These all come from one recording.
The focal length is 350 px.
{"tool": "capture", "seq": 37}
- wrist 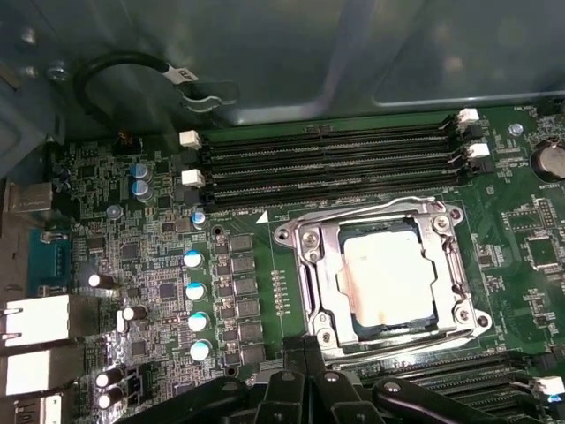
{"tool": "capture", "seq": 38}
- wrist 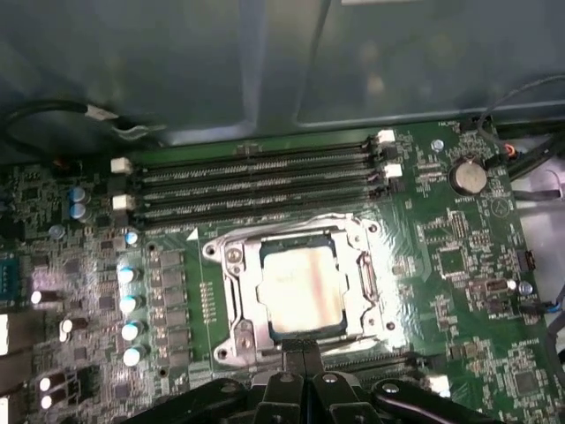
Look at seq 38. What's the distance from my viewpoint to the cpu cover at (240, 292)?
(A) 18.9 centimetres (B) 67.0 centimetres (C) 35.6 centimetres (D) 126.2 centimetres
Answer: A
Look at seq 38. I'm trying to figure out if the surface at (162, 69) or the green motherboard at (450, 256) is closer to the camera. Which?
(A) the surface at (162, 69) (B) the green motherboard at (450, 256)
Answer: A
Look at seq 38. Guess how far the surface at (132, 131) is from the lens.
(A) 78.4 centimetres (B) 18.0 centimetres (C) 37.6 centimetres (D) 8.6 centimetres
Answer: B
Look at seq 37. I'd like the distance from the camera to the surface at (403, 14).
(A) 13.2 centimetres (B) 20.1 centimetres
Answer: A
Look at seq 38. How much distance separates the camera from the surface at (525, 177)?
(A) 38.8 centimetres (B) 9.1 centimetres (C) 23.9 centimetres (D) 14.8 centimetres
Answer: C
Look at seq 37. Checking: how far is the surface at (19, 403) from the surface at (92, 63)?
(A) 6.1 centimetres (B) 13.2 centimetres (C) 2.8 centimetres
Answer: B
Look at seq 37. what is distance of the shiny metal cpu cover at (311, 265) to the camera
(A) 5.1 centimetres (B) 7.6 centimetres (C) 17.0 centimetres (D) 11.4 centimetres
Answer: C
